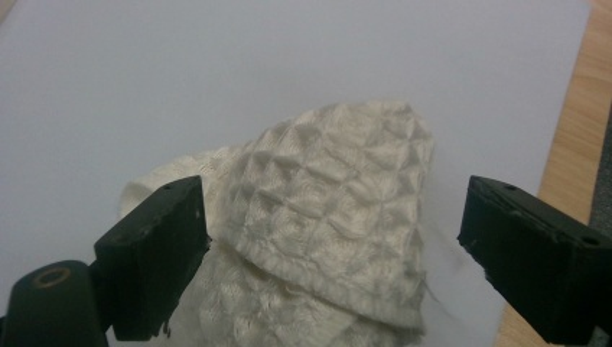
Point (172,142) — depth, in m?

roughly 0.162 m

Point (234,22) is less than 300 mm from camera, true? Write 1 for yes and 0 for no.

1

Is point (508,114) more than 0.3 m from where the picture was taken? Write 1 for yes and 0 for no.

0

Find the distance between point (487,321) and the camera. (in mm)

roughly 141 mm

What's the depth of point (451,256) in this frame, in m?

roughly 0.152 m

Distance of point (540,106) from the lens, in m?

roughly 0.198 m

